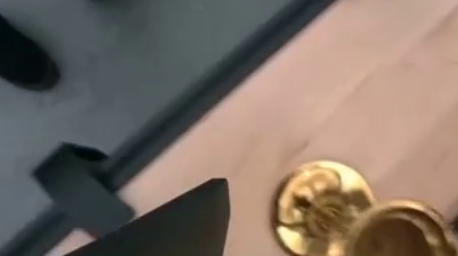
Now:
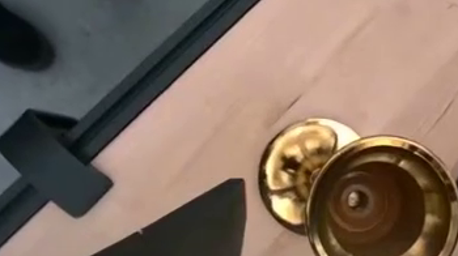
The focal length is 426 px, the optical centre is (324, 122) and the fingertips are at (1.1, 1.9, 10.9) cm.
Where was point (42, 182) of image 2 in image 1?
[72, 210]
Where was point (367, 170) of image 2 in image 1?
[387, 224]
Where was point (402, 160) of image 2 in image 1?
[416, 218]
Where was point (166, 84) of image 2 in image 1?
[188, 124]
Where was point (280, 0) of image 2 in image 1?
[295, 54]
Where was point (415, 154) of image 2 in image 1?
[427, 216]
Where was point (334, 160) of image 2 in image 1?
[367, 220]
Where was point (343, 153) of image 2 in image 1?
[373, 214]
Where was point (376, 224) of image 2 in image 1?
out of view
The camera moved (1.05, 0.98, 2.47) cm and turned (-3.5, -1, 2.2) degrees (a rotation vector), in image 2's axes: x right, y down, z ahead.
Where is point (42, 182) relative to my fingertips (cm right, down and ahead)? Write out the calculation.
Same point in image 1: (72, 210)
Lens distortion: small
Corrected for the turn = (72, 210) rotated by (3.5, 1, -2.2) degrees = (88, 192)
Disparity in x = 88 - 42 = 46 px
Pixels from centre = 88 - 324 = -236 px
Depth = (focal length * move right - pixels from centre * move ahead) / disparity = (426 * 1.05 - (-236) * 2.47) / 46 = (447.3 - (-582.92)) / 46 = 1030.22 / 46 = 22.4 cm
Right of the camera ≈ -15.0 cm
Down from the camera ≈ 3.2 cm
From the fingertips = (right, down, depth) - fingertips = (-15.0, 3.2, 22.4) - (1.1, 1.9, 10.9) = (-16.1, 1.3, 11.5) cm
Between the fingers? no
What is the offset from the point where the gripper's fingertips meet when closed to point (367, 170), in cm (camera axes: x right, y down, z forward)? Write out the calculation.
Same point in image 1: (387, 224)
Lens distortion: small
Corrected for the turn = (387, 224) rotated by (3.5, 1, -2.2) degrees = (397, 195)
Disparity in x = 397 - 367 = 30 px
Pixels from centre = 397 - 324 = 73 px
Depth = (focal length * move right - pixels from centre * move ahead) / disparity = (426 * 1.05 - 73 * 2.47) / 30 = (447.3 - 180.31) / 30 = 266.99 / 30 = 8.9 cm
Right of the camera = (x - centre x) * depth / focal length = (367 - 324) * 8.9 / 426 = 0.9 cm
Down from the camera = (y - centre y) * depth / focal length = (170 - 122) * 8.9 / 426 = 1.0 cm
From the fingertips = (right, down, depth) - fingertips = (0.9, 1.0, 8.9) - (1.1, 1.9, 10.9) = (-0.2, -0.9, -2.0) cm
Between the fingers? maybe
